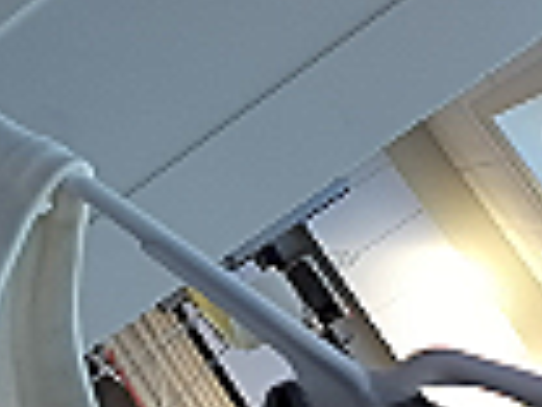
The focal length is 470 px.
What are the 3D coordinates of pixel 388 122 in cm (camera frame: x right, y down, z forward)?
(11.3, -7.8, 45.8)

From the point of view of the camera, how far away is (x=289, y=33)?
0.437 metres

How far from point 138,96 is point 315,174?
0.189 metres

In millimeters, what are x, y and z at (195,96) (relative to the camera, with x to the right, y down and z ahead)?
(-73, -102, 445)

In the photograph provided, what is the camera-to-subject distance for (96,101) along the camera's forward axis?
439 millimetres

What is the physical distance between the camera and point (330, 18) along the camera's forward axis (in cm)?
43.6

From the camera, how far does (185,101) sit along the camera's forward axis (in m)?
0.446

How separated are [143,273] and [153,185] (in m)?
0.090

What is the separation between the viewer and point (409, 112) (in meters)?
0.457

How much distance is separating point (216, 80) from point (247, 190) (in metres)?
0.111

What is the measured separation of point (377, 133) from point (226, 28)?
0.175 meters

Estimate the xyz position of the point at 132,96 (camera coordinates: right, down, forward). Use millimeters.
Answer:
(-132, -102, 441)

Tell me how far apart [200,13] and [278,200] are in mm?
193

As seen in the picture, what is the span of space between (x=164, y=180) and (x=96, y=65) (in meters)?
0.124

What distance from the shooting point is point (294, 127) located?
456mm

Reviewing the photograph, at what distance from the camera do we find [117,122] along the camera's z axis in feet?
1.461

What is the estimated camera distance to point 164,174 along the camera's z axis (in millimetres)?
461

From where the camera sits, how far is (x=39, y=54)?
0.422 metres
